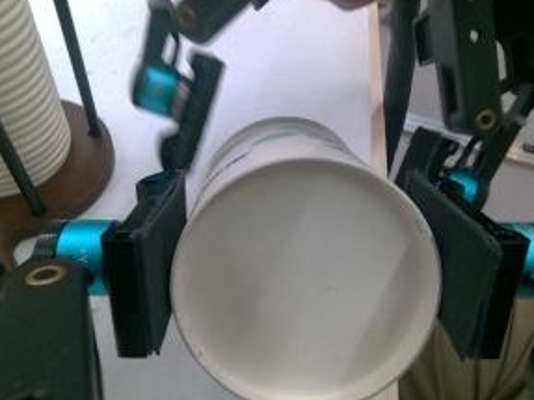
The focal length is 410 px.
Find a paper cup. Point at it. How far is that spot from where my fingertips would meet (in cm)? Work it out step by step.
Where the fingertips would meet: at (293, 222), depth ≈ 11.4 cm
Paper cup: at (306, 276), depth ≈ 8.3 cm
Ahead = object depth - fingertip depth = 8.3 - 11.4 = -3.1 cm
Right of the fingertips ≈ 0.0 cm
Down from the fingertips ≈ 0.9 cm
Straight-line distance = √(ahead² + right² + down²) = √((-3.1)² + 0.0² + 0.9²) = 3.2 cm
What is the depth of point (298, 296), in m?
0.084
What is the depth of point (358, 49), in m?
0.376
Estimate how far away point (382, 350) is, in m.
0.085
